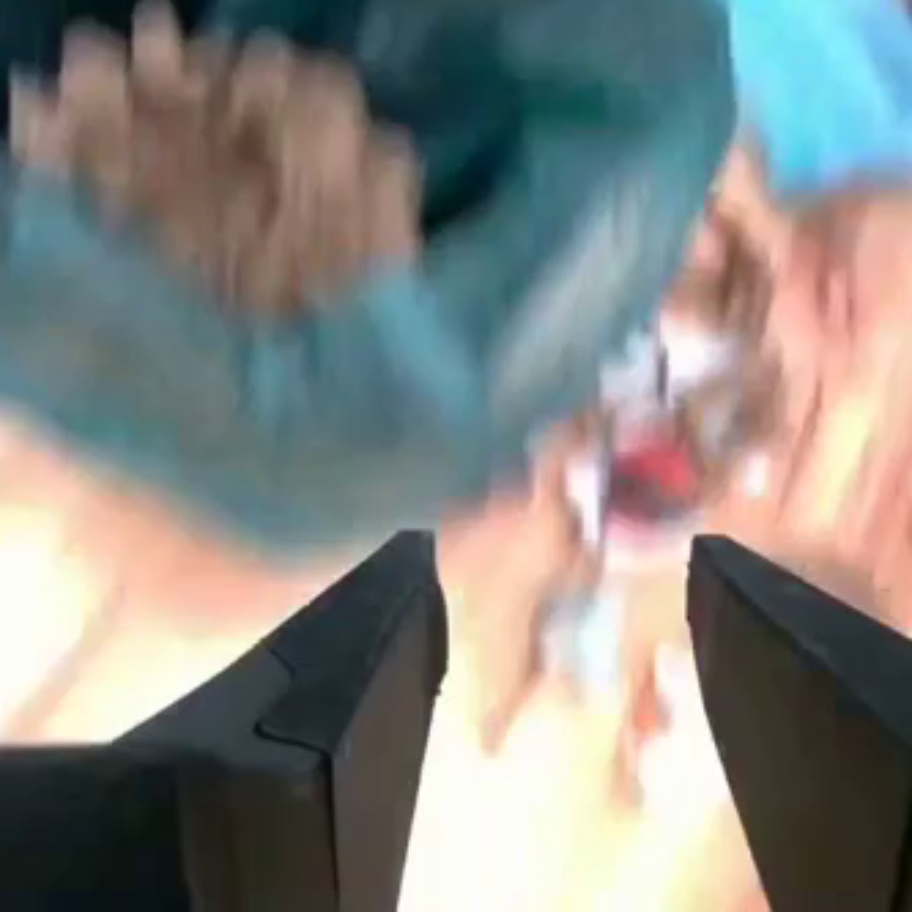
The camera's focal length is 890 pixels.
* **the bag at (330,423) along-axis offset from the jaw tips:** 8.7 cm
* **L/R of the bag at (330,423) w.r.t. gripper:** Left
